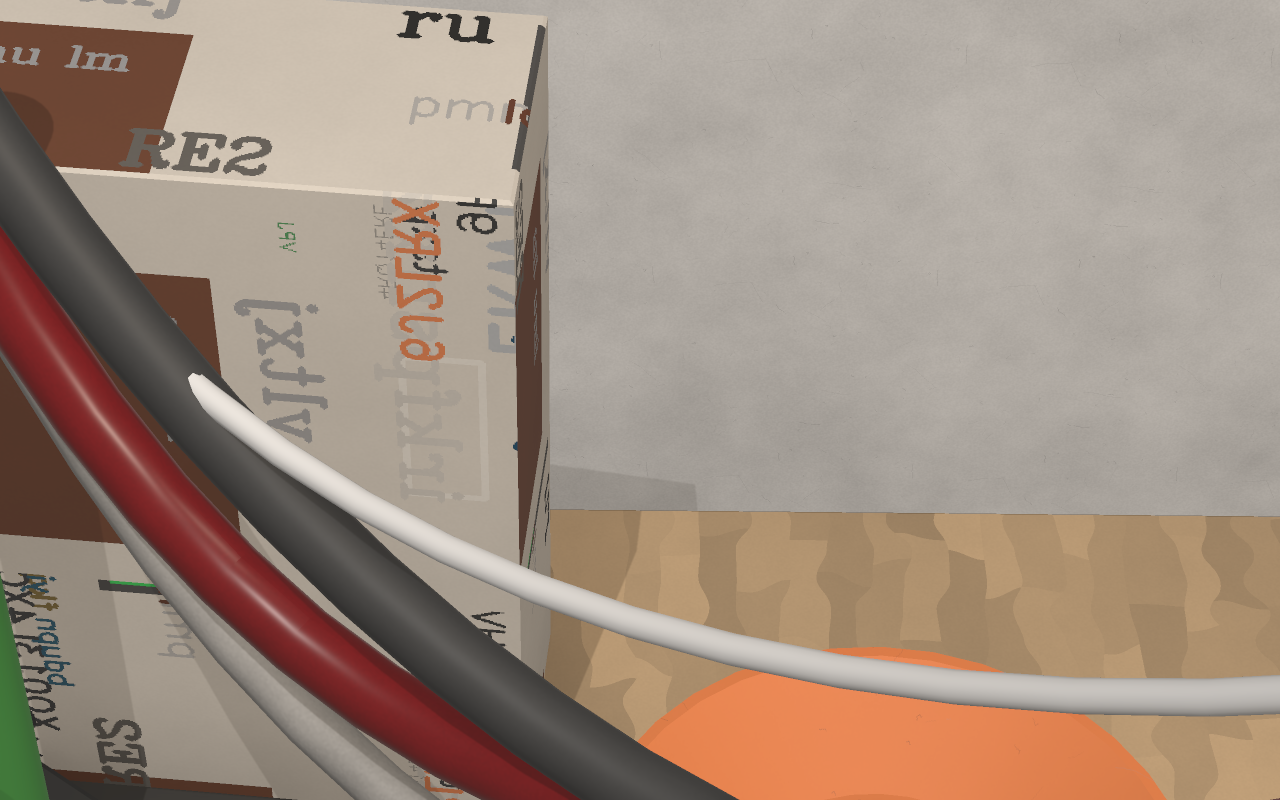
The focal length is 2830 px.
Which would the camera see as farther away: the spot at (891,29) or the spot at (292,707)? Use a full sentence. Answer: Comparing how far the spot at (891,29) and the spot at (292,707) are from the camera, the farther is the spot at (891,29).
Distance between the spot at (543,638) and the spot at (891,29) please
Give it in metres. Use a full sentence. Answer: The spot at (891,29) lies at a distance from the spot at (543,638) of about 0.211 metres.
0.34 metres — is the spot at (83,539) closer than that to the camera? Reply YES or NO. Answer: NO
